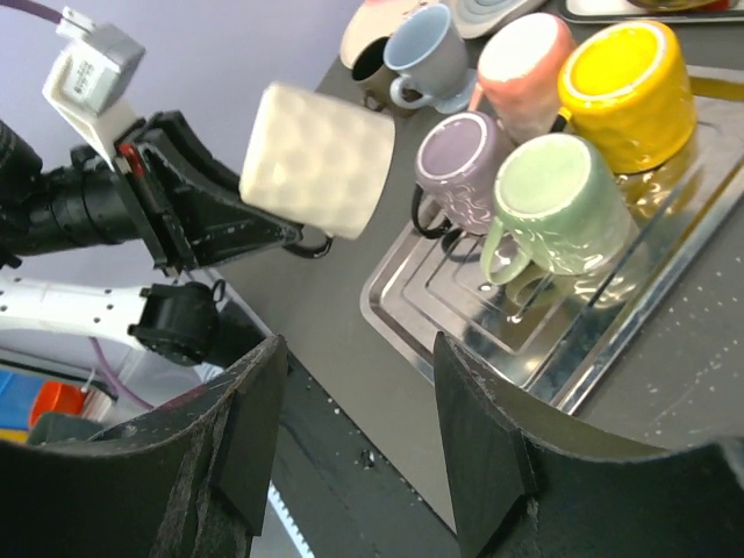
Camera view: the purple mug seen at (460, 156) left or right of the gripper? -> right
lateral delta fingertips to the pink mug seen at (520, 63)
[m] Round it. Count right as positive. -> 0.13
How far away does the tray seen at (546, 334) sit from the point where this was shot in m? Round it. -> 0.38
